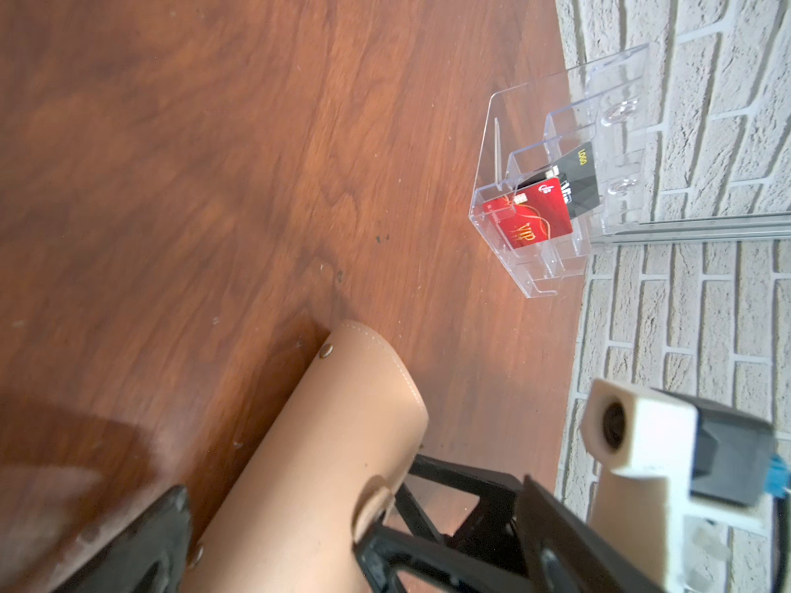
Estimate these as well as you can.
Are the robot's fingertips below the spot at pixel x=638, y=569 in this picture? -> No
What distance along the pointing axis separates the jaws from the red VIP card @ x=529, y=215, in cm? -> Roughly 21.8 cm
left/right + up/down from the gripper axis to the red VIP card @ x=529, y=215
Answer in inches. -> 5.8 in to the right, 1.0 in up
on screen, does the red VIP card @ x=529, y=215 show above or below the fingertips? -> Above
